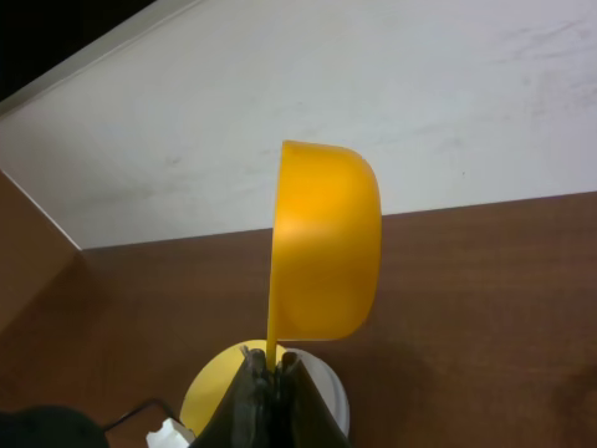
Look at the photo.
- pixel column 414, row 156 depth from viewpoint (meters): 0.53
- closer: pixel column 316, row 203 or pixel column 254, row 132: pixel column 316, row 203
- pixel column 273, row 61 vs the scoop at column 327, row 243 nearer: scoop at column 327, row 243
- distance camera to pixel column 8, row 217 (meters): 0.93
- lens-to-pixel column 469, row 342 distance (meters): 0.40
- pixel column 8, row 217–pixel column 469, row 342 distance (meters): 1.02
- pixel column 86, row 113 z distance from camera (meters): 0.70
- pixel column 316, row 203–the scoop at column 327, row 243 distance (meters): 0.01
